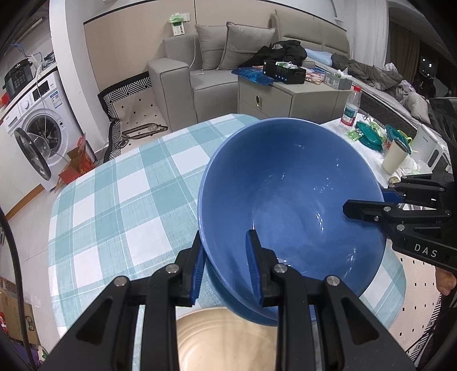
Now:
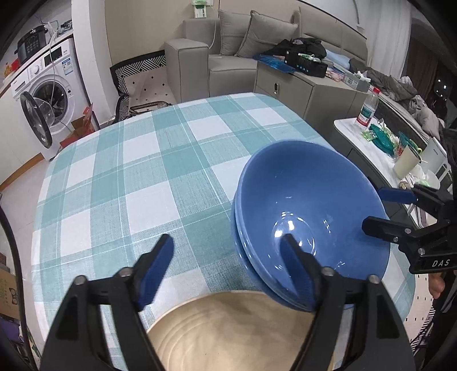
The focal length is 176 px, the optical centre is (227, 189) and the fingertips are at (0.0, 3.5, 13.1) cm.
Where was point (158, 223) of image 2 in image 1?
[155, 255]
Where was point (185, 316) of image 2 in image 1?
[181, 328]
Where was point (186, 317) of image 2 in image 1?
[182, 329]
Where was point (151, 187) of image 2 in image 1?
[146, 224]
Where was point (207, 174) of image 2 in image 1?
[191, 208]
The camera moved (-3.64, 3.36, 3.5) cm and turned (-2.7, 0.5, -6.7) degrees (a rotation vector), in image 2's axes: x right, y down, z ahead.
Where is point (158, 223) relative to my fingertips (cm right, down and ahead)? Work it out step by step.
In image 1: (155, 255)
Lens distortion: too large to triangulate
Depth by eye ≈ 21.7 cm
Right of the camera ≈ -9.1 cm
Down from the camera ≈ 4.4 cm
From the fingertips = (right, down, depth) - fingertips = (-9.1, 4.4, 21.7) - (0.0, 3.5, 13.1) = (-9.1, 0.9, 8.6) cm
Would closing now pinch that exact spot? no
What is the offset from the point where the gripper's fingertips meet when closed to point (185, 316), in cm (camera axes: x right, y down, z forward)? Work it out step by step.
In image 1: (181, 328)
Lens distortion: too large to triangulate
Depth by eye ≈ 13.6 cm
Right of the camera ≈ -4.1 cm
Down from the camera ≈ 12.4 cm
From the fingertips = (right, down, depth) - fingertips = (-4.1, 12.4, 13.6) - (0.0, 3.5, 13.1) = (-4.1, 8.9, 0.5) cm
Would closing now pinch that exact spot? no
